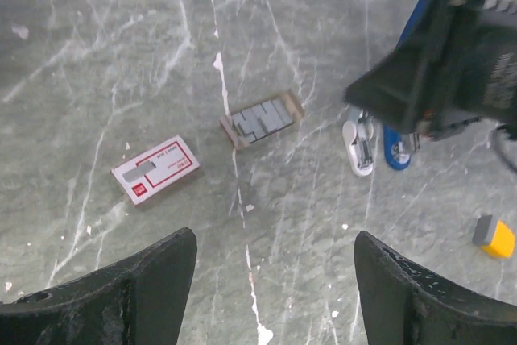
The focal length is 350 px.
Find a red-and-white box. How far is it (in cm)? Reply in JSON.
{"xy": [162, 165], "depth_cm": 31.5}
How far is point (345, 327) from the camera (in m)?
0.365
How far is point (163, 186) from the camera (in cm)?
31.2
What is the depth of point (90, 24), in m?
0.335
